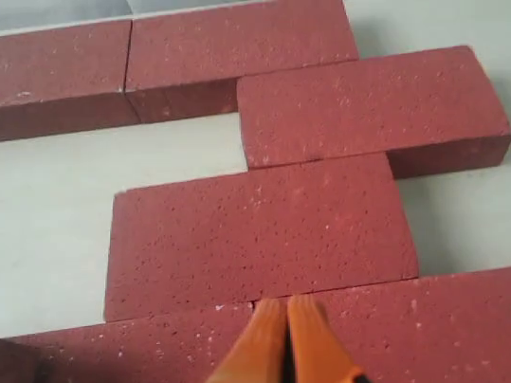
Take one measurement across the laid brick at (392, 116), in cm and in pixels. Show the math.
Real size ~ 23.1 cm
Endpoints: (243, 137), (499, 102)
Size in the image = sqrt((499 - 243)**2 + (137 - 102)**2) = 258 px
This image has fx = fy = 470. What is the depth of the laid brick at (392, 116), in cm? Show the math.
Depth = focal length * real size / size in the image = 470 * 23.1 / 258 = 42.1 cm
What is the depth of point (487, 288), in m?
0.328
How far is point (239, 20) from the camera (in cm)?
52.1
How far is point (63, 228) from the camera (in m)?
0.451
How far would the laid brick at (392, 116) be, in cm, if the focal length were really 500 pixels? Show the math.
Depth = focal length * real size / size in the image = 500 * 23.1 / 258 = 44.8 cm
